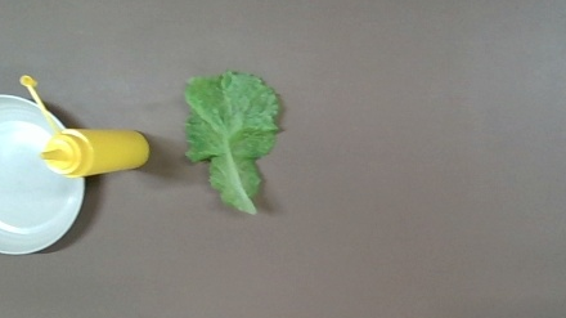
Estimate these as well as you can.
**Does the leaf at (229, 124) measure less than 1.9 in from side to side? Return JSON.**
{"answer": false}

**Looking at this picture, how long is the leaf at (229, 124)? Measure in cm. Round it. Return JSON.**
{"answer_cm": 16}

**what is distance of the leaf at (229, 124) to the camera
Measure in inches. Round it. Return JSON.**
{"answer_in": 23}

